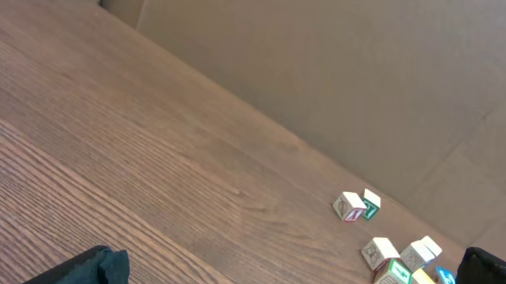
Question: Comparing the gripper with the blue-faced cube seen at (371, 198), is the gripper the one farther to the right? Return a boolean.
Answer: False

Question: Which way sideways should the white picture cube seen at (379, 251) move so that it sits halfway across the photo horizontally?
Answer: left

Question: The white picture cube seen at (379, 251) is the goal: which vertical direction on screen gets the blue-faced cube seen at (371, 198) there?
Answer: down

